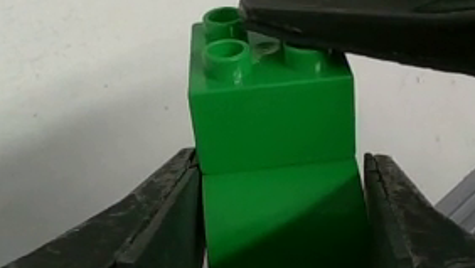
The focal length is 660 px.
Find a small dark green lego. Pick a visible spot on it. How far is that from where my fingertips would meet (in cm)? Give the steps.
Where the fingertips would meet: at (287, 168), depth ≈ 14.9 cm
Small dark green lego: at (268, 103), depth ≈ 12.7 cm
Ahead = object depth − fingertip depth = 12.7 − 14.9 = -2.2 cm
Right of the fingertips ≈ -0.3 cm
Down from the fingertips ≈ -1.5 cm
Distance = √(ahead² + right² + down²) = √((-2.2)² + (-0.3)² + (-1.5)²) = 2.7 cm
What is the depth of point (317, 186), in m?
0.132
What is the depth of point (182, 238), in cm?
11.3
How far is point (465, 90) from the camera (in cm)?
57.8
